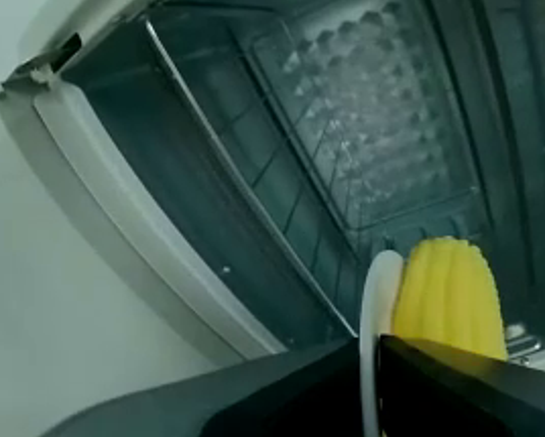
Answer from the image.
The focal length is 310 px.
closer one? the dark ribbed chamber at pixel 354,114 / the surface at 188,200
The surface at 188,200 sits closer.

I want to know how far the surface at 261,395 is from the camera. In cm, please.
Roughly 7.1cm from the viewpoint.

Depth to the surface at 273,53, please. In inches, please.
Estimated at 12.4in.

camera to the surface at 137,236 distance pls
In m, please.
The surface at 137,236 sits about 0.174m away.

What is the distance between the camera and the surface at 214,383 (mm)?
Depth: 77mm.

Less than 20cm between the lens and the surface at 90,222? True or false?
True.

